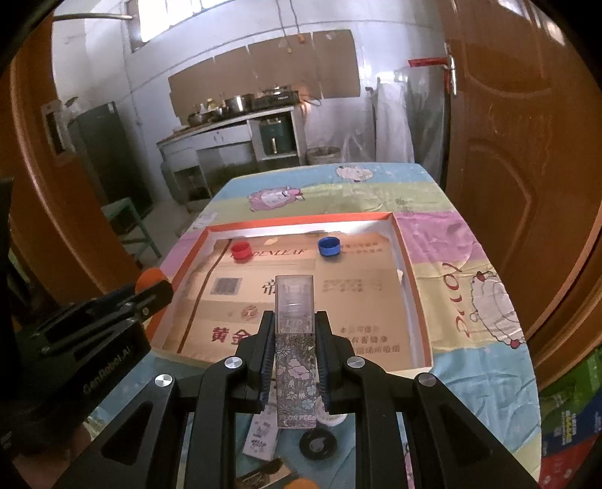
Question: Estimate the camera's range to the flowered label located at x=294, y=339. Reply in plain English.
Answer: From where the picture was taken, the flowered label located at x=294, y=339 is about 11cm away.

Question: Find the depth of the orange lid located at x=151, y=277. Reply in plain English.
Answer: The range from the camera to the orange lid located at x=151, y=277 is 16cm.

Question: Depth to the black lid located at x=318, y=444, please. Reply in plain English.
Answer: The z-distance from the camera to the black lid located at x=318, y=444 is 14cm.

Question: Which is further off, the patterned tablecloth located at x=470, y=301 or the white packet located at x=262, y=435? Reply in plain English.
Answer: When the patterned tablecloth located at x=470, y=301 and the white packet located at x=262, y=435 are compared by camera distance, the farther is the patterned tablecloth.

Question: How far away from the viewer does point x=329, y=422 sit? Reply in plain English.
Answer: The camera sees point x=329, y=422 at a depth of 15cm.

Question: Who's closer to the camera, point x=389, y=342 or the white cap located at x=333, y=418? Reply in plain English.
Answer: Point x=389, y=342 and the white cap located at x=333, y=418 differ in depth, and the closer of them is the white cap located at x=333, y=418.

